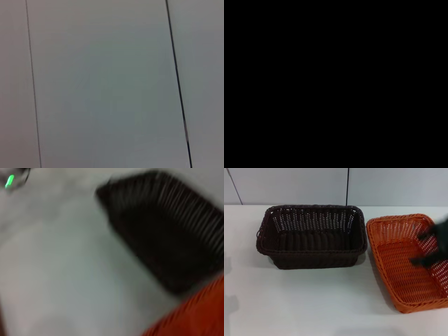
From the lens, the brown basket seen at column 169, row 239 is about 0.551 m away.
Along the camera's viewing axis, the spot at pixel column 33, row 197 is 0.648 m out.
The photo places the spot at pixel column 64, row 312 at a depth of 0.430 m.
